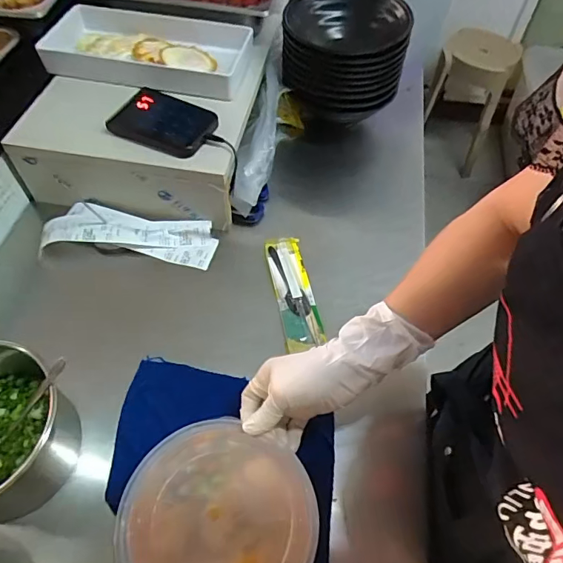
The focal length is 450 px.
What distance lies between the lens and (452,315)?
0.418 m

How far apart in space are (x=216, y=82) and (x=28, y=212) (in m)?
0.349

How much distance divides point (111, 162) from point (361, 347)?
40.9cm

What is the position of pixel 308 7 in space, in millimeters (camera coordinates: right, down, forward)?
(43, -441, 724)

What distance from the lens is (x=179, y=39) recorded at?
746mm

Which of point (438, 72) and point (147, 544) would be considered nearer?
point (147, 544)

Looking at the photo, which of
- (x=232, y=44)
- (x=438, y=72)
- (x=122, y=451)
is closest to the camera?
(x=122, y=451)

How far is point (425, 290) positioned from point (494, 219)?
8.4 centimetres

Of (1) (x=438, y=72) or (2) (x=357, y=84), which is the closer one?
(2) (x=357, y=84)

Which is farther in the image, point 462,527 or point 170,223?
point 170,223

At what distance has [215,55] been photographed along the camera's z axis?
2.353 ft

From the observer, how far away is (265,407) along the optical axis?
1.378 feet

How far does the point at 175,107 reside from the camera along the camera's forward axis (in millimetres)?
625

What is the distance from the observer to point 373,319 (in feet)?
1.330

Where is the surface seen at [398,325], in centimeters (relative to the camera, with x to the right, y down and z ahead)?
(10.4, 3.9, 40.2)

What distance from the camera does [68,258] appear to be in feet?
2.118

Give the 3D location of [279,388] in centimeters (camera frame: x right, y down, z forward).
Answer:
(-0.2, 9.6, 40.3)

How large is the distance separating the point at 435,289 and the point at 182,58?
1.767ft

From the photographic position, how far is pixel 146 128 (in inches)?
23.86

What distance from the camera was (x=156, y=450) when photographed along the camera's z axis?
0.418 m

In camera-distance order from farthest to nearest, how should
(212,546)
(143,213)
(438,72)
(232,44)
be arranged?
(438,72), (232,44), (143,213), (212,546)

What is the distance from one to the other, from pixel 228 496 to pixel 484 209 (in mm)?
338

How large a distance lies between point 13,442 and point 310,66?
608mm
